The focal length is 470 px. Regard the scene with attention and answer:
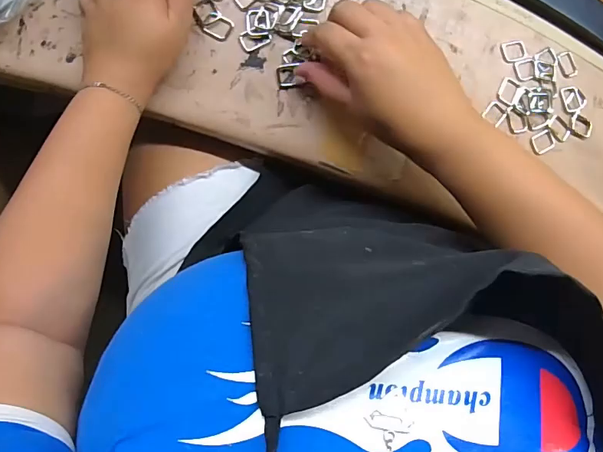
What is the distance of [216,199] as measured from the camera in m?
0.39

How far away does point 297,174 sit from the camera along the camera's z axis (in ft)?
1.37

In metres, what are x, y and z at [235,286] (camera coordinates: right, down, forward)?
(-0.031, 0.028, 0.221)

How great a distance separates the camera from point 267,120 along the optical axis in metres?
0.38

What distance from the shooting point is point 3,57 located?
0.35 m

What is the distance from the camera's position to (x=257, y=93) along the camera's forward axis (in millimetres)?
378

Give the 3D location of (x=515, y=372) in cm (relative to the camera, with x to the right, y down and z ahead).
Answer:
(9.6, 6.4, 18.8)

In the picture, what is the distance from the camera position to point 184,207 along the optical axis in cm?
40.0

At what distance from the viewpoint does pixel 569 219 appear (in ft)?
0.92

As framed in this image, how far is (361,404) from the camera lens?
181mm

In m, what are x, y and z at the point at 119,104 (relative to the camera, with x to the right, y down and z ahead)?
(-0.134, -0.092, 0.323)

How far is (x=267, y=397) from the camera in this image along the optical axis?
0.569ft
